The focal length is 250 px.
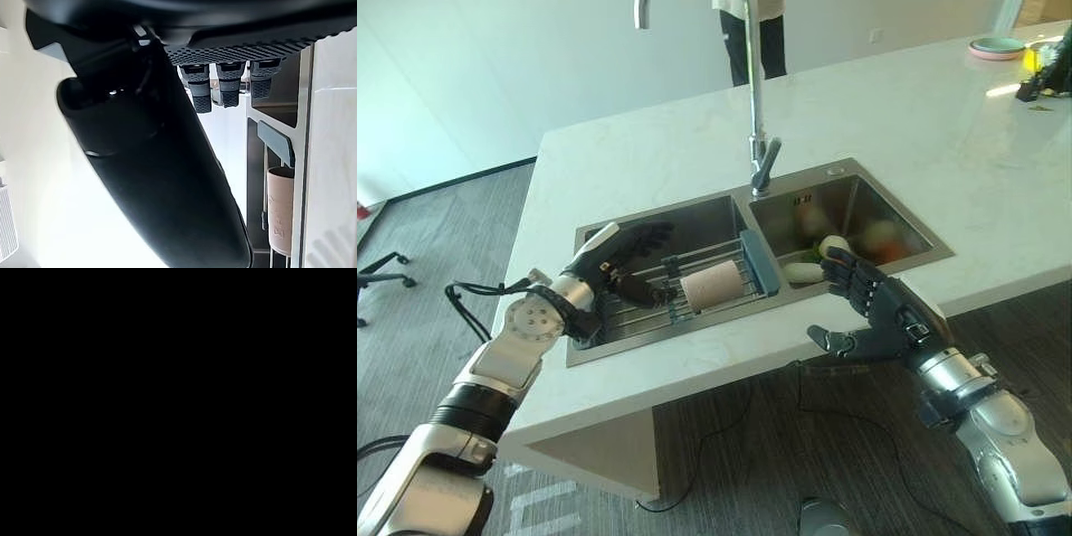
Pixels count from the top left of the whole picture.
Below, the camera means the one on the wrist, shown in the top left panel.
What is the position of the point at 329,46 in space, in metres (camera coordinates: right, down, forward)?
(0.121, -0.070, 0.185)

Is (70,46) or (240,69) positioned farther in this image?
(240,69)

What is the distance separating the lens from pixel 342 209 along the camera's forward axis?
0.17 m

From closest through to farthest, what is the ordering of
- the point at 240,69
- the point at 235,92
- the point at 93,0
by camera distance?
the point at 93,0
the point at 240,69
the point at 235,92

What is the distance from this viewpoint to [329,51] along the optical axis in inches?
7.38

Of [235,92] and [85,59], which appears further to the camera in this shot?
[235,92]

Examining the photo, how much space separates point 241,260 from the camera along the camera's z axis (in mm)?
70

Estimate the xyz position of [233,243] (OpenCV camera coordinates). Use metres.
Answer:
(0.015, 0.029, 0.065)

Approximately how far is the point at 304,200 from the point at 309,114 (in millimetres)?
89

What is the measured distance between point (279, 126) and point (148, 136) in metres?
0.30

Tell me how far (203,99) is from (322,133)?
11.4 cm

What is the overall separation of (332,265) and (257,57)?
19.0cm

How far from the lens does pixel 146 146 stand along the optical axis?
1.98 inches

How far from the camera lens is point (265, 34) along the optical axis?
0.06 meters

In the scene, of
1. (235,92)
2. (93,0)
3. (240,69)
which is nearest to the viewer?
(93,0)

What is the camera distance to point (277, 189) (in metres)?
0.34

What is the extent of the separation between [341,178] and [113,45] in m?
0.19

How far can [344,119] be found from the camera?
0.17 meters

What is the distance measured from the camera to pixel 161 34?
0.179ft

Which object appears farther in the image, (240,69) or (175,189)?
(240,69)

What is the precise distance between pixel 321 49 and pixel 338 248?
0.521 feet

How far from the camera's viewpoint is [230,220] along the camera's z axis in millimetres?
62

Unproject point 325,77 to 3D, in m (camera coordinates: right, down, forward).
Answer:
(0.122, -0.047, 0.194)
